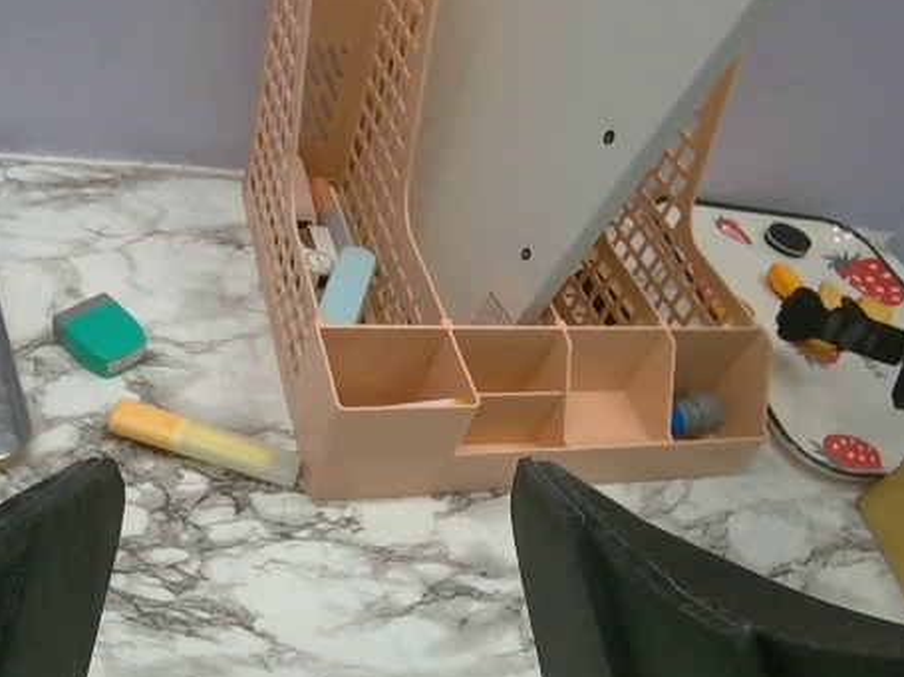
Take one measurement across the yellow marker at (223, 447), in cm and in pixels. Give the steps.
Real span ≈ 11.6 cm
Edge pixels: (112, 413), (298, 470)
Span in pixels = √((298 − 112)² + (470 − 413)²) = 195 px
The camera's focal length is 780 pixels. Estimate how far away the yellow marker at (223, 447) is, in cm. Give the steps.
Distance from the camera = focal length × real span / span in pixels = 780 × 11.6 / 195 = 46.4 cm
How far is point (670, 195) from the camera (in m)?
0.614
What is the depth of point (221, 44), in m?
0.613
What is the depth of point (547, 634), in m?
0.126
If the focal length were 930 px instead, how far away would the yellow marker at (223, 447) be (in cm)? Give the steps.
Distance from the camera = focal length × real span / span in pixels = 930 × 11.6 / 195 = 55.3 cm
